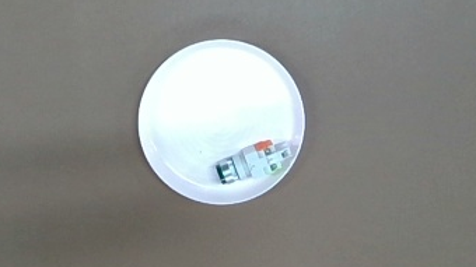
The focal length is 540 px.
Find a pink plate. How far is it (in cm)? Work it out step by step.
Pixel: (221, 119)
Edge pixels: (137, 122), (304, 122)
Size in pixels = 304 - 137 = 167 px
Real size: about 18.7 cm
Distance from the camera = focal length * real size / size in pixels = 540 * 18.7 / 167 = 60.5 cm
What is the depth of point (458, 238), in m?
0.630
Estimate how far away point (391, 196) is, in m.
0.626
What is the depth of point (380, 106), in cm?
61.5
